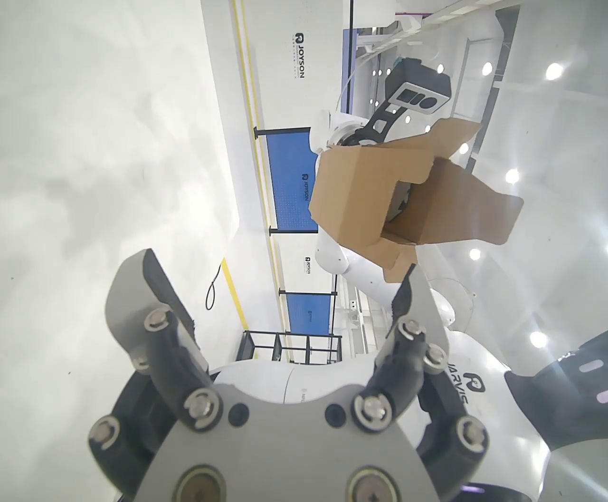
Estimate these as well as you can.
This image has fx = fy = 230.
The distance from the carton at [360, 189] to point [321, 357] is 3.8 m.
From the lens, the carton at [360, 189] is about 0.2 m away.
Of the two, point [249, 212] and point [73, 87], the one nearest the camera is point [73, 87].
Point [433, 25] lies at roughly 4.4 m from the camera.
